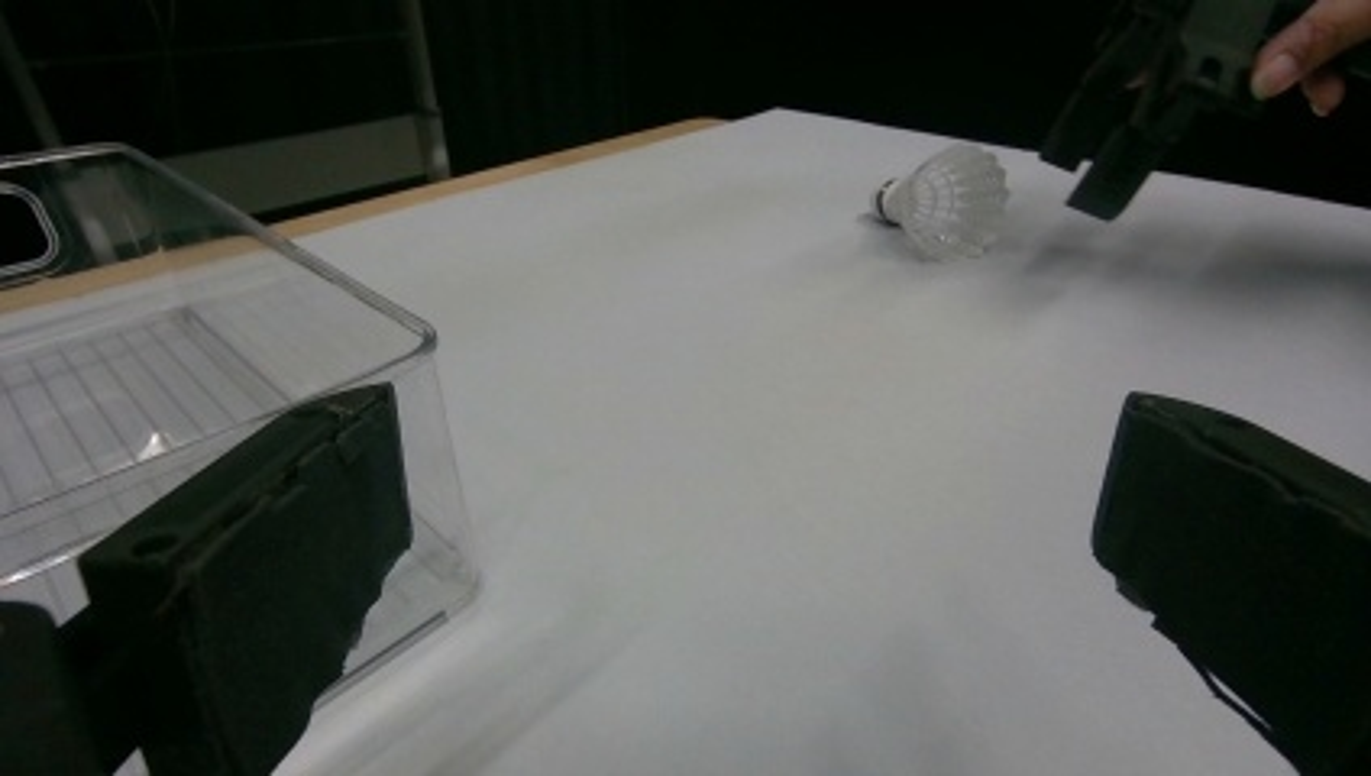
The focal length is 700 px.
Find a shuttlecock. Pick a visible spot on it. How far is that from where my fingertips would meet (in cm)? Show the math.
Where the fingertips would meet: pixel (749, 428), depth ≈ 11.2 cm
Shuttlecock: pixel (949, 198), depth ≈ 39.5 cm
Ahead = object depth − fingertip depth = 39.5 − 11.2 = 28.3 cm
Right of the fingertips ≈ 14.0 cm
Down from the fingertips ≈ -11.3 cm
Total distance = √(ahead² + right² + down²) = √(28.3² + 14.0² + (-11.3)²) = 33.5 cm
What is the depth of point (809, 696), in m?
0.165
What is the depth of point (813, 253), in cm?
39.3
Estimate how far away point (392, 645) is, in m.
0.174
